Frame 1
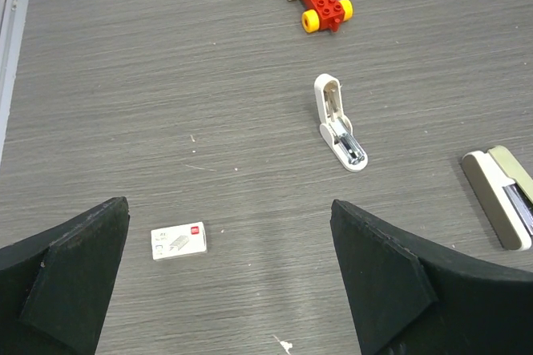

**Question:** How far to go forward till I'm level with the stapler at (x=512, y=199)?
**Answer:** 4.3 inches.

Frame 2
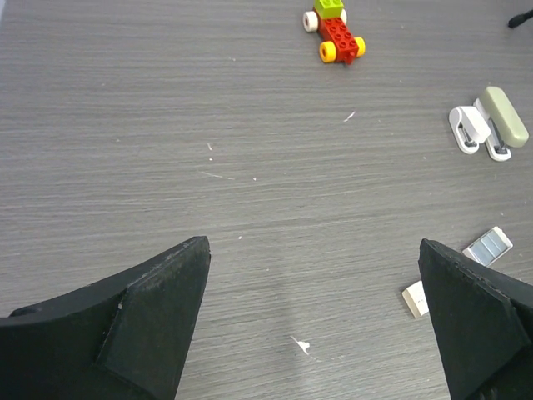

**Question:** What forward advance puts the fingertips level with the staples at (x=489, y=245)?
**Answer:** 6.0 inches.

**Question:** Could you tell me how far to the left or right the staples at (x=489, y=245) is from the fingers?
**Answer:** Right 8.1 inches.

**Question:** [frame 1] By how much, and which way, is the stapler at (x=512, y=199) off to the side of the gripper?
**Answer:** Right 11.0 inches.

